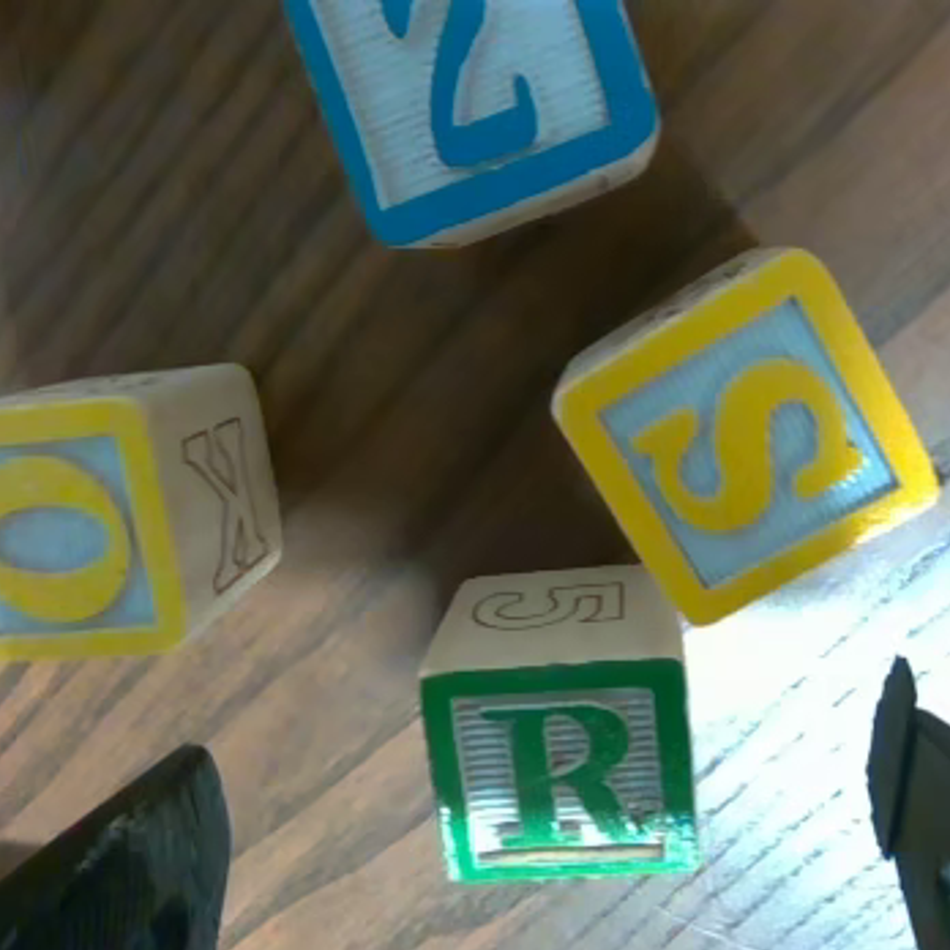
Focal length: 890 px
is the yellow-edged block @ [732, 419] left of the jaws no
Gripper pointing at the green-faced cube with under 29 millimeters of offset from its axis? yes
How far should I advance the hand so its fingertips are level with the green-faced cube? around 8 millimeters
How far away along the pointing direction is the yellow-edged block @ [732, 419] from the gripper fingertips? around 12 millimeters
Quick one: in the hand's frame, is the yellow-edged block @ [732, 419] up or down from the tool line, and how far? 41 millimeters up
